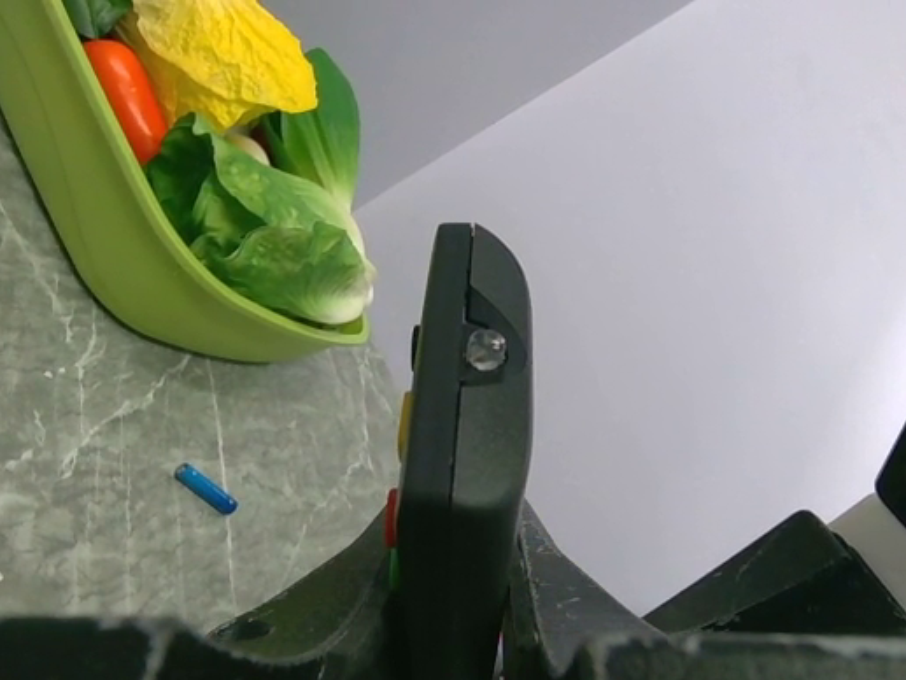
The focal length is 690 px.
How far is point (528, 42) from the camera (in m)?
0.820
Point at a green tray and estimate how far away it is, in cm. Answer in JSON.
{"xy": [125, 249], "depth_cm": 38.8}
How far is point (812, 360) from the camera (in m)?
0.790
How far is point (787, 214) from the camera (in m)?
0.813
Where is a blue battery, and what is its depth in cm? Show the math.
Pixel: (188, 474)
Opposite edges: (179, 468), (233, 510)
Apparent size = sqrt((233 - 179)^2 + (510 - 468)^2) = 68 px
Actual size: about 4.3 cm
Distance from the camera = focal length * actual size / apparent size = 690 * 4.3 / 68 = 43.6 cm
